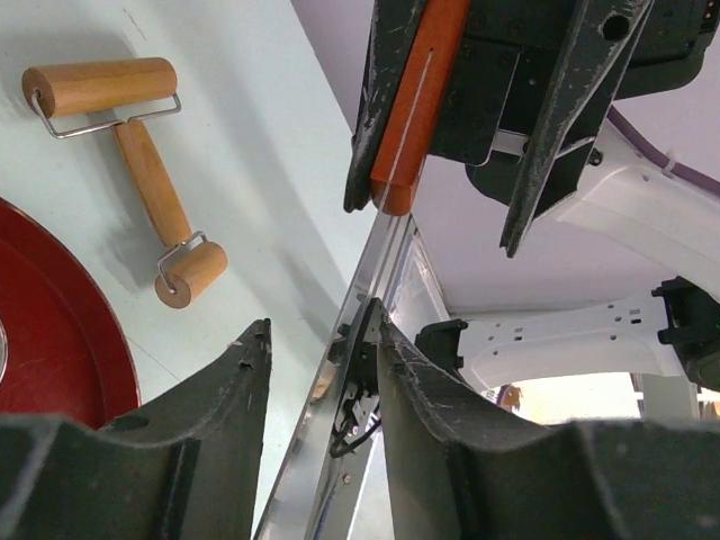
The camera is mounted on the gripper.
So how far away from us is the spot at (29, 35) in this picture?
289 mm

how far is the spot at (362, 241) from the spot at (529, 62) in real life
478 mm

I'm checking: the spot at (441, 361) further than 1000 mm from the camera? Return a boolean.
False

